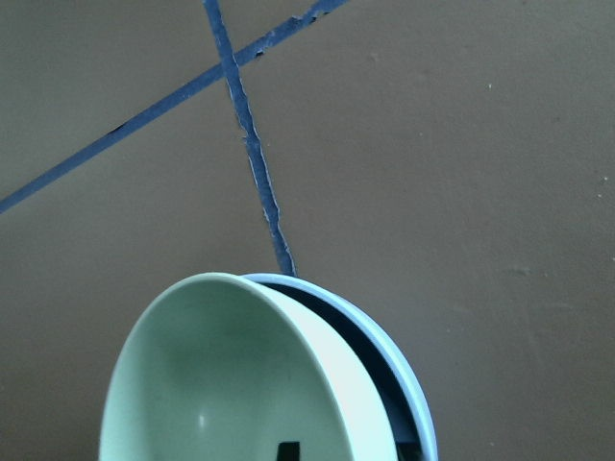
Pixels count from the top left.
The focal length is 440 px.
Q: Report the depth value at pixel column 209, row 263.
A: 26.5 cm.
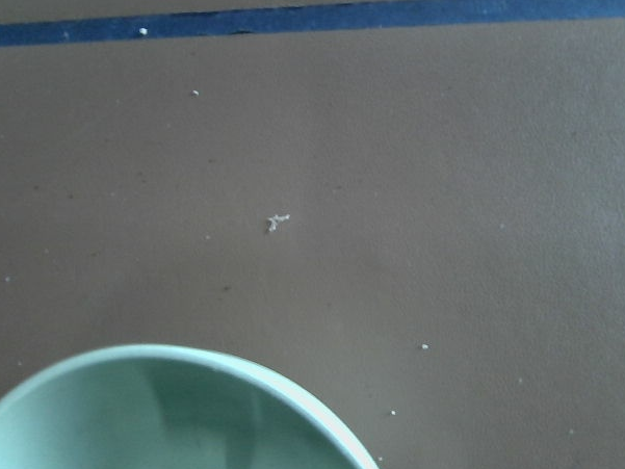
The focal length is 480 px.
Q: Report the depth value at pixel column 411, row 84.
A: 16.8 cm.
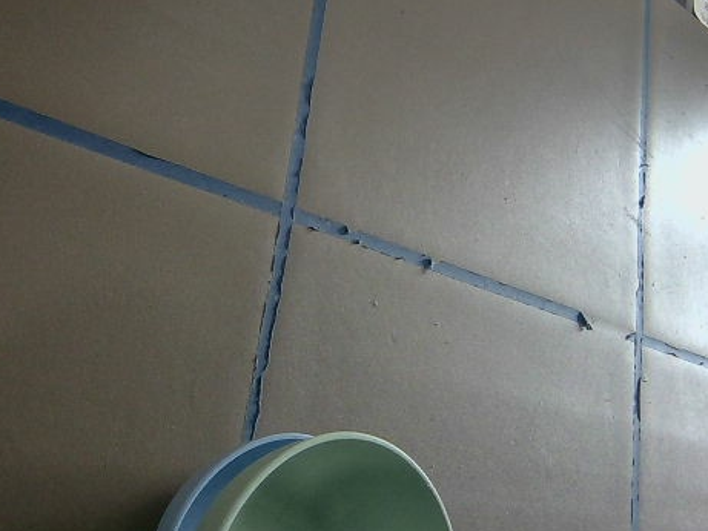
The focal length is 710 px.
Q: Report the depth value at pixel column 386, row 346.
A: 49.3 cm.
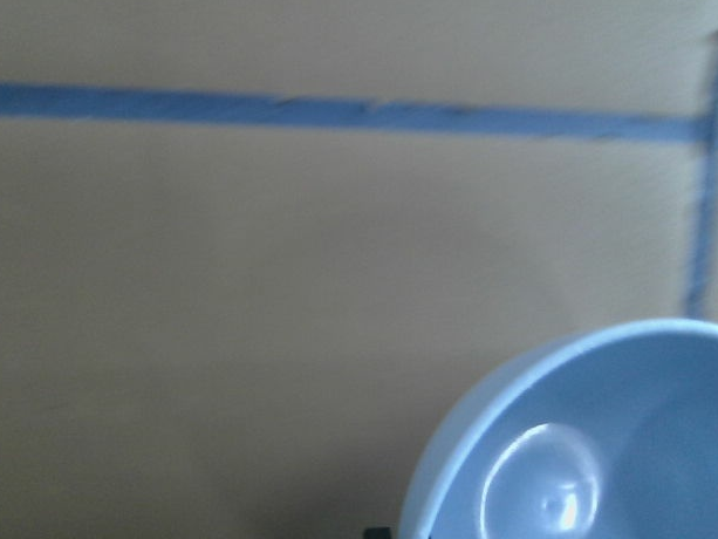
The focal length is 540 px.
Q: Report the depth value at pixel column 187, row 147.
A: 17.4 cm.
